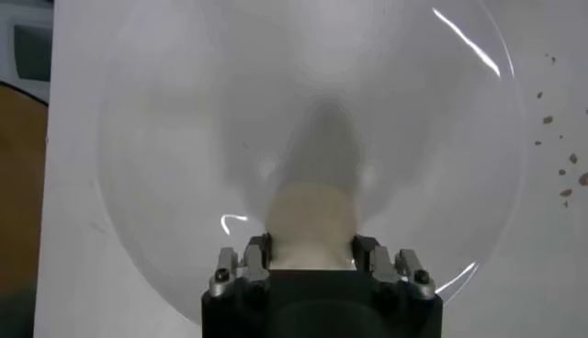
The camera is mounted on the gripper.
Where along the depth axis is point column 469, row 137, counting from the camera? Report lengths in centimeters. Number only.
Answer:
23.9
Where along the depth axis is point column 259, row 86, counting from the camera? Report lengths in centimeters. Number only.
Answer:
23.4
Where along the depth axis is point column 133, row 166, counting from the camera? Report lengths in centimeters. Number only.
Answer:
21.9
Where along the depth axis is point column 56, row 124, counting from the camera? Report lengths in centimeters. Number only.
Answer:
23.5
